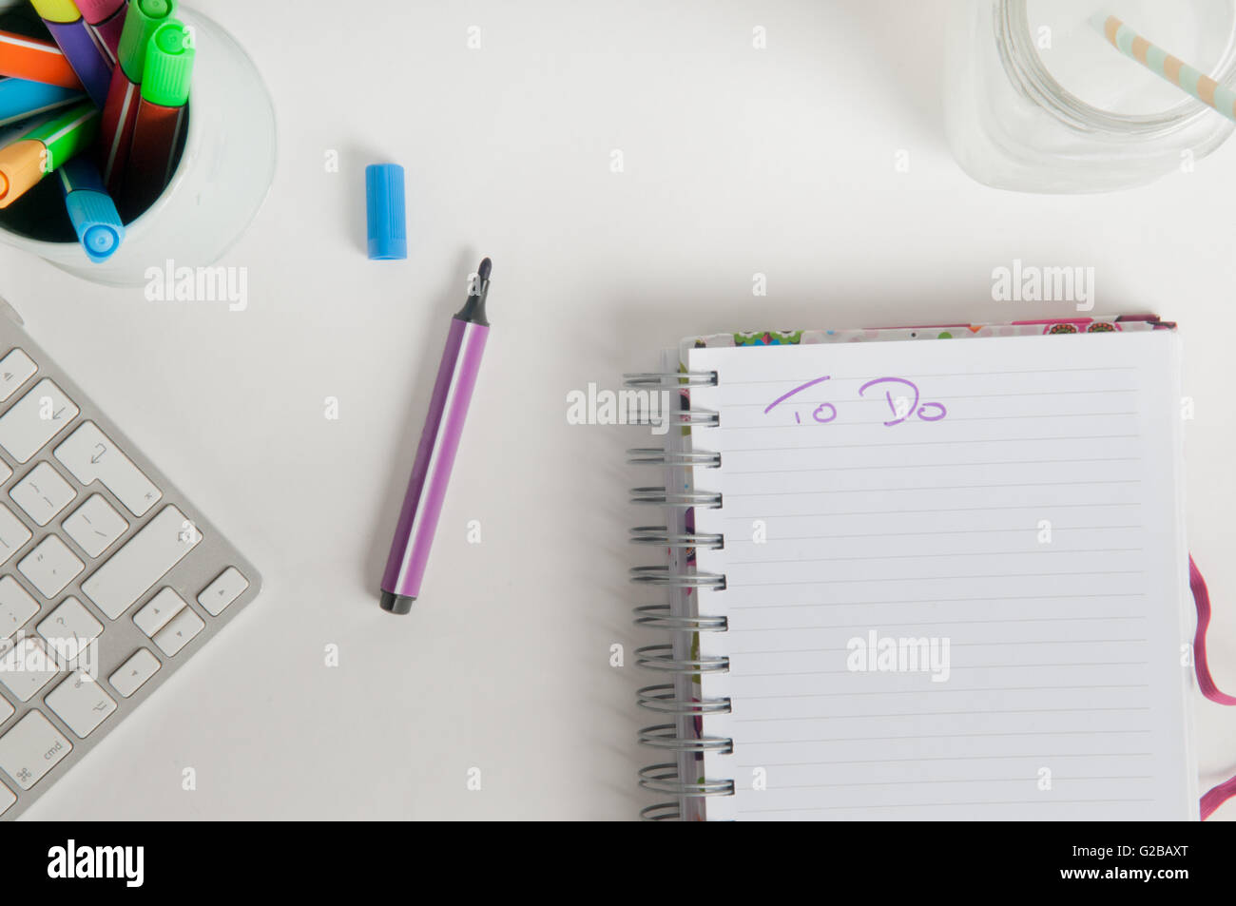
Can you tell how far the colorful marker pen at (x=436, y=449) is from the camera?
Its depth is about 36.8 centimetres.
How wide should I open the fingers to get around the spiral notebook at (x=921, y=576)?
Maybe 17.6 centimetres.
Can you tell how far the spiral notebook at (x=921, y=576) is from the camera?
Estimated at 36.4 centimetres.
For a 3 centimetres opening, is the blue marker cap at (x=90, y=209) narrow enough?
Yes.
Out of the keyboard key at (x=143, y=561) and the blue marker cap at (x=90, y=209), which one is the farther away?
The keyboard key is the farther one.
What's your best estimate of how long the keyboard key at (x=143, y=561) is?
Probably 4.0 centimetres.
